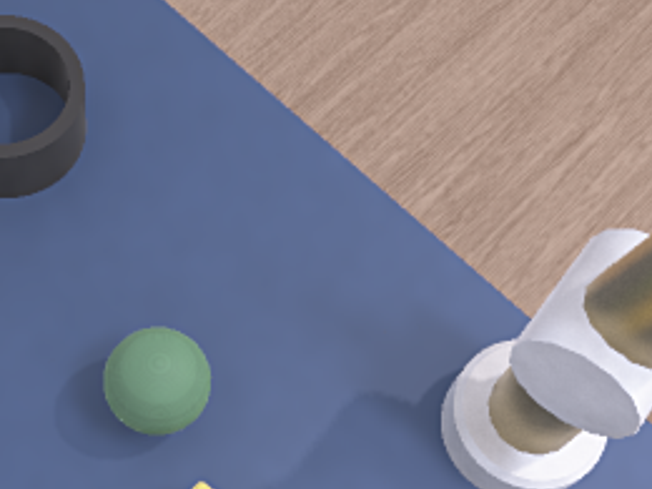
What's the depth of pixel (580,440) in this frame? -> 680 mm
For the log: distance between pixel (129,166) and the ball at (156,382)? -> 163 mm
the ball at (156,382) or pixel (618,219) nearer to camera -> the ball at (156,382)
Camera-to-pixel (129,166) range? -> 746 mm
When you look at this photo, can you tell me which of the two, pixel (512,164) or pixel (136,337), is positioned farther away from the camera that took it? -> pixel (512,164)
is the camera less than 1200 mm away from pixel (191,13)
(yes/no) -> no
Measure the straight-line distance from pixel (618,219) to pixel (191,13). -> 632 mm
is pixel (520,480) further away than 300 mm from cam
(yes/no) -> yes
